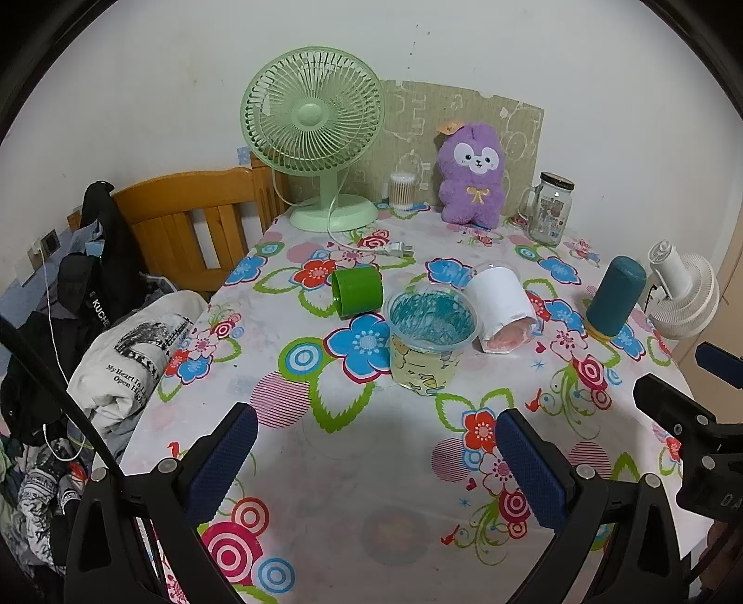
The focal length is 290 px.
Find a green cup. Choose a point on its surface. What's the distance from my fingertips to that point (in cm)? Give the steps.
Where the fingertips would meet: at (373, 398), depth ≈ 13.1 cm
Green cup: at (357, 288), depth ≈ 29.1 cm
Forward = object depth - fingertip depth = 29.1 - 13.1 = 16.0 cm
Right of the fingertips ≈ -1.7 cm
Down from the fingertips ≈ -7.2 cm
Distance = √(forward² + right² + down²) = √(16.0² + (-1.7)² + (-7.2)²) = 17.6 cm
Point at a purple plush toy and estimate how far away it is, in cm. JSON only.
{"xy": [470, 158], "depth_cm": 45.1}
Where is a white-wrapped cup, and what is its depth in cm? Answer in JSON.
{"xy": [504, 307], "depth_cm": 24.8}
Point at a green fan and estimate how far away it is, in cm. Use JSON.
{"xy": [313, 108], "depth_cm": 30.0}
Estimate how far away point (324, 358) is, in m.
0.28
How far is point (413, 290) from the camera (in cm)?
24.3
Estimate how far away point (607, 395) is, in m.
0.23
